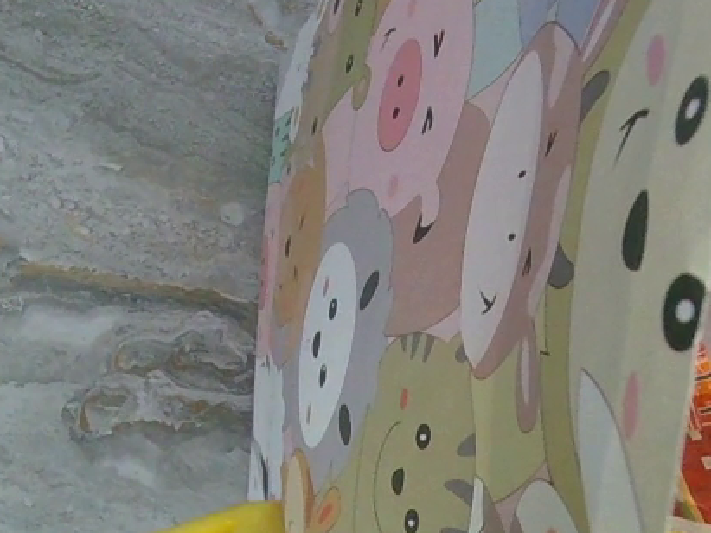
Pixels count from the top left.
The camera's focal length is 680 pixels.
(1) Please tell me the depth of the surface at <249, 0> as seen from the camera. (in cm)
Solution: 31.2cm
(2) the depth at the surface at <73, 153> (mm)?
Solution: 283mm
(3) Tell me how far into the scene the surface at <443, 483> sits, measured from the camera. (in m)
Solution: 0.098m
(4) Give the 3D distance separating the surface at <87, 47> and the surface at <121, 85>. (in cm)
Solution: 2.0cm
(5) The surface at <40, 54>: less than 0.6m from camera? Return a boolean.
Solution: true
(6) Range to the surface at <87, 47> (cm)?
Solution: 28.8cm
